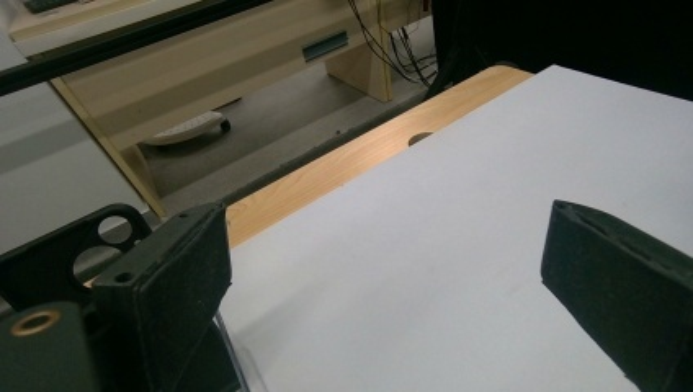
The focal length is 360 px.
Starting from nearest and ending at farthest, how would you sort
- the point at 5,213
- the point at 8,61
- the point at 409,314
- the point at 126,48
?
the point at 409,314, the point at 126,48, the point at 8,61, the point at 5,213

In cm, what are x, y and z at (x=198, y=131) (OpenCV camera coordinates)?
(-73.5, -31.7, 174.7)

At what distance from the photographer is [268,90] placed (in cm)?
213.3

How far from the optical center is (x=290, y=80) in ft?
7.16

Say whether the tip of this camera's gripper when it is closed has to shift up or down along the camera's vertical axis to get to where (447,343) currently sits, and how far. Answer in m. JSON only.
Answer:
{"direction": "down", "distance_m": 0.108}

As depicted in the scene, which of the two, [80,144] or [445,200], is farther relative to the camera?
[80,144]

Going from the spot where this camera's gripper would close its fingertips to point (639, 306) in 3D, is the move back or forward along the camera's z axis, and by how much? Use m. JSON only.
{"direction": "back", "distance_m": 0.047}

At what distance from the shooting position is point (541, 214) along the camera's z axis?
1.136 ft

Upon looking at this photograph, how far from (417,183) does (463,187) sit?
0.166 feet

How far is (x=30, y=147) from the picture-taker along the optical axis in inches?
41.93

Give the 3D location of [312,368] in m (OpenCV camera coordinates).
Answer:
(-0.027, 0.136, 0.278)

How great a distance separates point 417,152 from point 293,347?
27.3cm

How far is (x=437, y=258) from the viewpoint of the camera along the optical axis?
0.33 m

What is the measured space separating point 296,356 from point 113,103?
1.21 meters

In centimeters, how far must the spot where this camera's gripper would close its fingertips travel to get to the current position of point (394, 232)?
25.4

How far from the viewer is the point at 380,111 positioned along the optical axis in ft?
5.72

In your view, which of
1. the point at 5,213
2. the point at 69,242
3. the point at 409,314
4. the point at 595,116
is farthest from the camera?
the point at 5,213

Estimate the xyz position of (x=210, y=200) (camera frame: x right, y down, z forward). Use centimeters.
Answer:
(-57.7, 1.9, 148.8)

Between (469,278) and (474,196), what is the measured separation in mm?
103

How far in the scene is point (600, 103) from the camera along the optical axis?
0.45 m

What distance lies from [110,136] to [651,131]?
4.630 ft

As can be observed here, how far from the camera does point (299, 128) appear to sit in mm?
1769

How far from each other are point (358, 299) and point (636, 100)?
17.13 inches

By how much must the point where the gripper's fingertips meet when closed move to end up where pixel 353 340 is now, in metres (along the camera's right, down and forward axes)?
(-0.004, 0.111, 0.176)

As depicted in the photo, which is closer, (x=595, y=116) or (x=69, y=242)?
(x=69, y=242)

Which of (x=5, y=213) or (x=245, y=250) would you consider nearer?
(x=245, y=250)

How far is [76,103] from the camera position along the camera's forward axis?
1094mm
